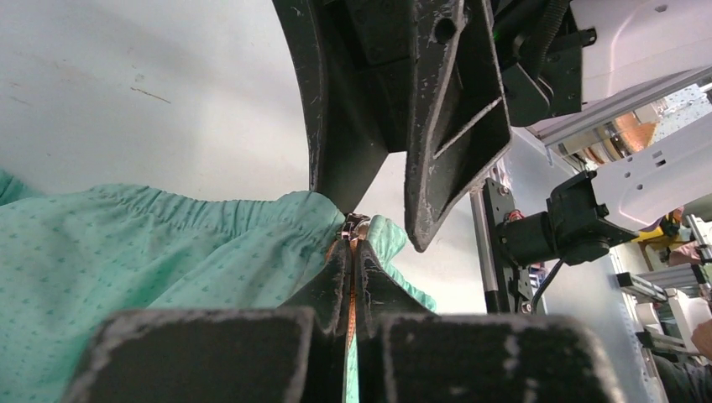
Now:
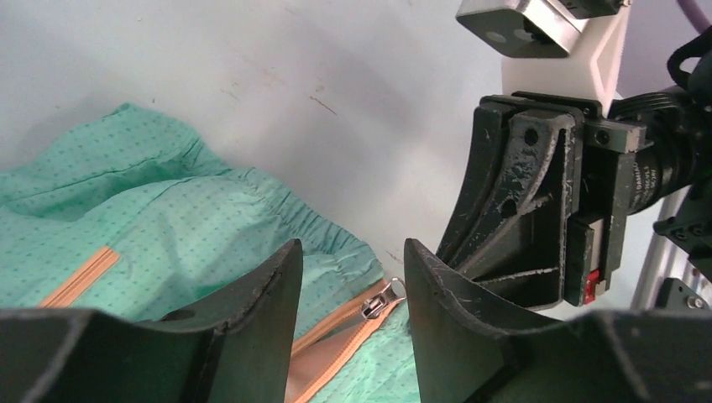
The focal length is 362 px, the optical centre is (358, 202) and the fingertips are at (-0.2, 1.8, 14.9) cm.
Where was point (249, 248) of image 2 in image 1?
[120, 264]
